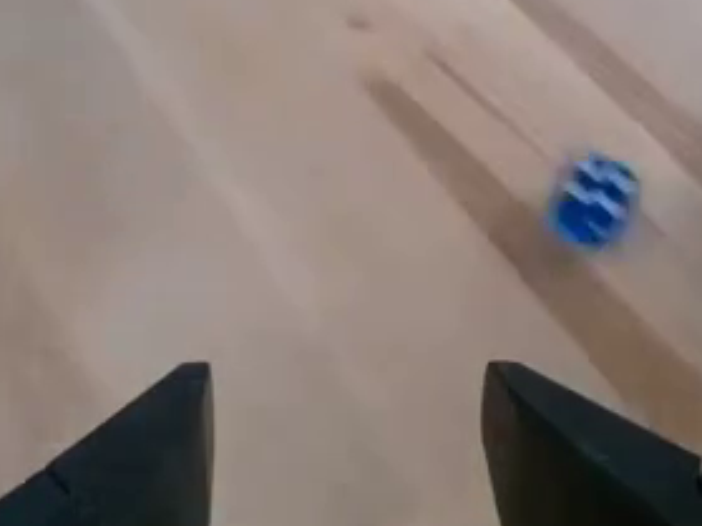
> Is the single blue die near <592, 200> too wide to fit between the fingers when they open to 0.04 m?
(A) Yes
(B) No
B
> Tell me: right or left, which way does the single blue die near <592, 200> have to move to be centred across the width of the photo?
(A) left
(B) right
A
